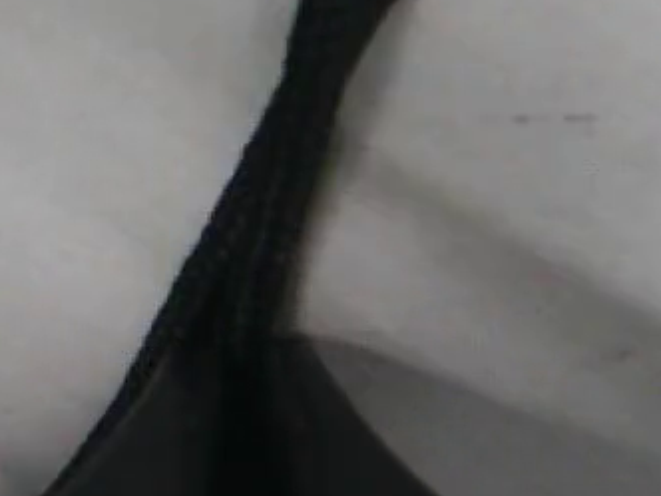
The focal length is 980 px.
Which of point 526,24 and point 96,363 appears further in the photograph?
point 96,363

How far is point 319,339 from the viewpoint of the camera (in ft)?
0.37

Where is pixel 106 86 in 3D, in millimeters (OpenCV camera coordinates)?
(-25, -18, 108)

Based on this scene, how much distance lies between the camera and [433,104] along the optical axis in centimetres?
10.2

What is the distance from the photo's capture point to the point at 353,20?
0.10 m

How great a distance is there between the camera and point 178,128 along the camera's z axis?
0.352 ft

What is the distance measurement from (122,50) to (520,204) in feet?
0.15

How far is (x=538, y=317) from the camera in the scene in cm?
10.7

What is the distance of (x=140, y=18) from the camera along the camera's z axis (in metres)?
0.10

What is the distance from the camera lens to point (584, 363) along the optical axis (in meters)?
0.11

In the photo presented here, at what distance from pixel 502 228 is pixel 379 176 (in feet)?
0.04

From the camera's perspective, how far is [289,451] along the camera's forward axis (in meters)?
0.09

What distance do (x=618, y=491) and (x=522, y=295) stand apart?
0.02 m

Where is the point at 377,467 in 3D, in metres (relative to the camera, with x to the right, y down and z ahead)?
(0.004, 0.019, 0.088)

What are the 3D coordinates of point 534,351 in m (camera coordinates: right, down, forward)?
(0.021, 0.011, 0.108)

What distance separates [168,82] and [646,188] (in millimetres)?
50

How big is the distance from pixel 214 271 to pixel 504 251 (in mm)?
32

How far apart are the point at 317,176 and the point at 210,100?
0.01 metres

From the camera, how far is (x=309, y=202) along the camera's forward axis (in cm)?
10.6
